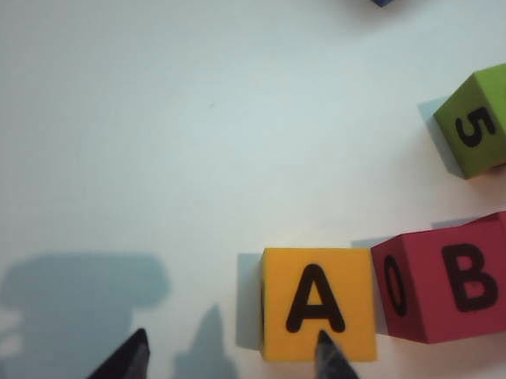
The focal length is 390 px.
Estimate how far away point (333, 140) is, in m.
0.258
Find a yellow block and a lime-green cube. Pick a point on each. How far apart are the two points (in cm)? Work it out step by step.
Yellow block: pixel (298, 277), depth ≈ 18.2 cm
Lime-green cube: pixel (490, 120), depth ≈ 21.8 cm
Gap across the image ≈ 13.3 cm
Depth gap = 21.8 − 18.2 = 3.6 cm
Straight-line distance = √(gap across the image² + depth gap²) = √(13.3² + 3.6²) = 13.8 cm
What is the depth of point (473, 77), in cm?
22.1
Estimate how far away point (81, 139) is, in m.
0.248
